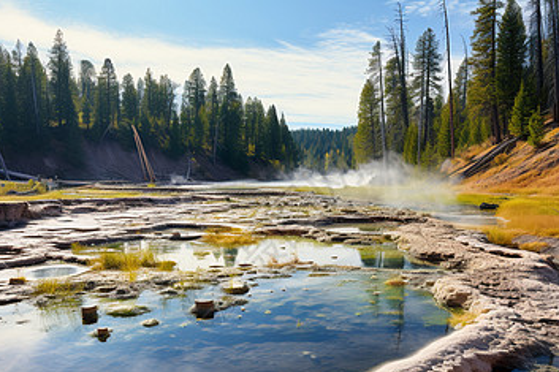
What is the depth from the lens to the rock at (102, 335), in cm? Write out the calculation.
Edges: (92, 333), (112, 333)
True span across the view: about 32.7 cm
Apparent span = 112 - 92 = 20 px
Focal length: about 450 px
Depth = focal length * true span / apparent span = 450 * 32.7 / 20 = 735.8 cm
